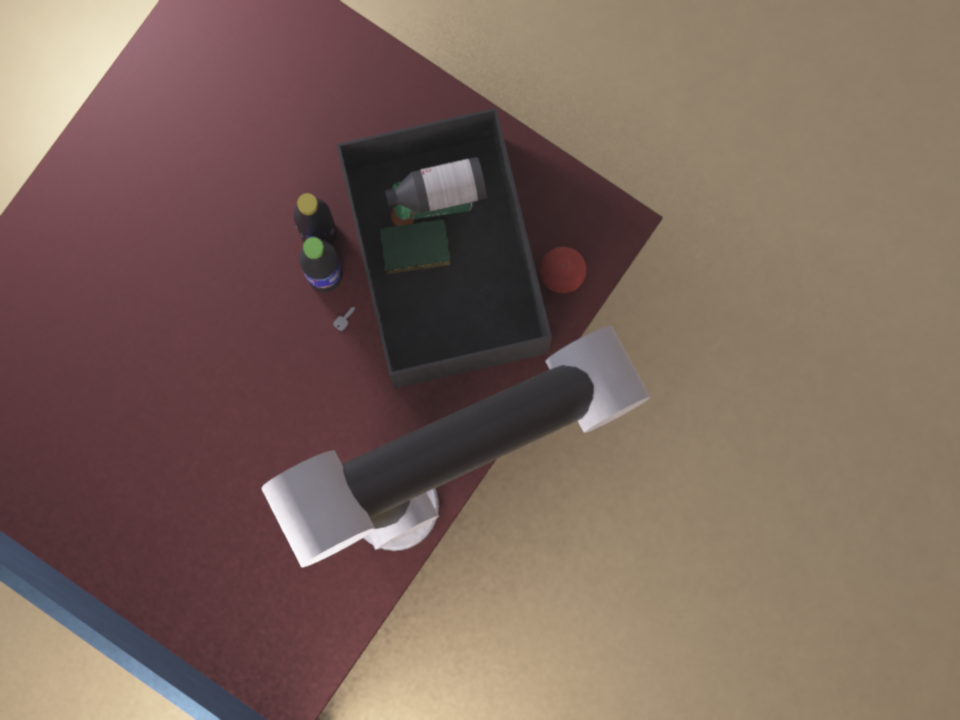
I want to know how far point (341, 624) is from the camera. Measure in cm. 320
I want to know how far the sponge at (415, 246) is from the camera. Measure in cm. 325
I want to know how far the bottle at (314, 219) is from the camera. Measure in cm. 312
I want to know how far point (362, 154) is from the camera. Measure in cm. 322
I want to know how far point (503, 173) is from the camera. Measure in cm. 327
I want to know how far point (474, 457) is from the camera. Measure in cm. 273
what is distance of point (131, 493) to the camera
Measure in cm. 323
